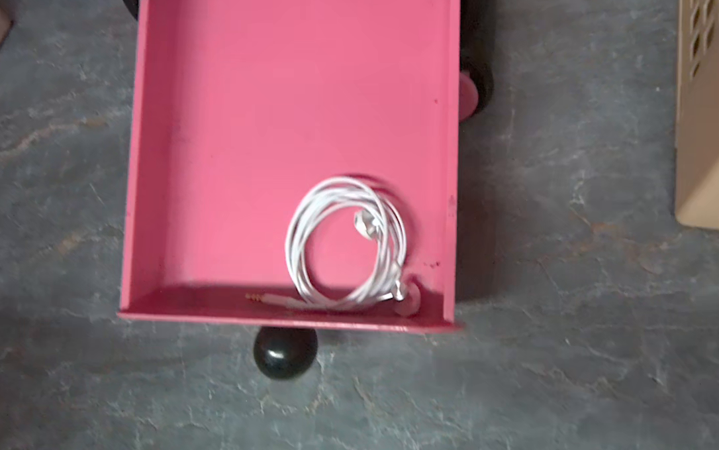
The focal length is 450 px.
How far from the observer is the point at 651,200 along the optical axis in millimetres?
241

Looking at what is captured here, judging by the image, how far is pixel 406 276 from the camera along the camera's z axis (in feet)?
0.746

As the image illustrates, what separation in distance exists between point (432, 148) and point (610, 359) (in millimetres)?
140

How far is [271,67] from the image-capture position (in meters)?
0.264

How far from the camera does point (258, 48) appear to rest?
266 millimetres

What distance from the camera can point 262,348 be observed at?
223mm

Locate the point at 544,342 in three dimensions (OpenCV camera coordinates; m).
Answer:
(0.102, 0.060, 0.230)

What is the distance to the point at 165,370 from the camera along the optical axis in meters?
0.293

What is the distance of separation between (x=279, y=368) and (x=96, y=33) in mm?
373

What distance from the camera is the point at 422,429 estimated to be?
23.3 centimetres

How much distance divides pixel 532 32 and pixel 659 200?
0.147 m

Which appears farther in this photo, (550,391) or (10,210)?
(10,210)

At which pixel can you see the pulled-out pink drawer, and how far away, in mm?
(255, 126), 265 mm

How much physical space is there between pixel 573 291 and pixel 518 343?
4.2 cm

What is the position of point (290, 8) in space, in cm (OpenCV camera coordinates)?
(-3.6, -11.2, 26.1)

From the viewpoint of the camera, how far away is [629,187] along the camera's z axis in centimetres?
24.7

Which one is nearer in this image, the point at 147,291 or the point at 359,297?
the point at 359,297
